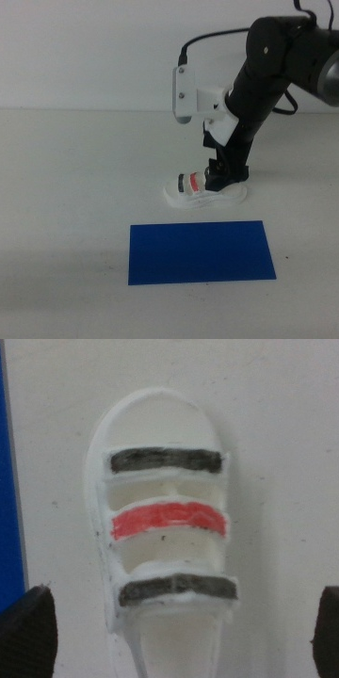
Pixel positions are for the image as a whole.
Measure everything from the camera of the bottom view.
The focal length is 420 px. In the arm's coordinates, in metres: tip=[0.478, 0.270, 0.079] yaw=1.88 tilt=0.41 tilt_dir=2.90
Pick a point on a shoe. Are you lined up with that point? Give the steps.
Shoe: at (162, 523)
Where the gripper would land: (165, 606)
Gap right in the picture ≈ 0.000 m
Gap up in the picture ≈ 0.027 m
Picture right, in the arm's axes = (cos(yaw), sin(yaw)) = (cos(1.88), sin(1.88)) = (-0.304, 0.953)
Picture up, in the arm's axes = (-sin(yaw), cos(yaw)) = (-0.953, -0.304)
Move = gap right × picture right + gap up × picture up = 0.000 × (-0.304, 0.953) + 0.027 × (-0.953, -0.304) = (-0.026, -0.008) m
New position = tip + move = (0.478, 0.270) + (-0.026, -0.008) = (0.452, 0.262) m
Length of the move = √((-0.026)² + (-0.008)²) = 0.027 m
Lined up (within 0.02 m)? 0.027 ≥ 0.02, so no
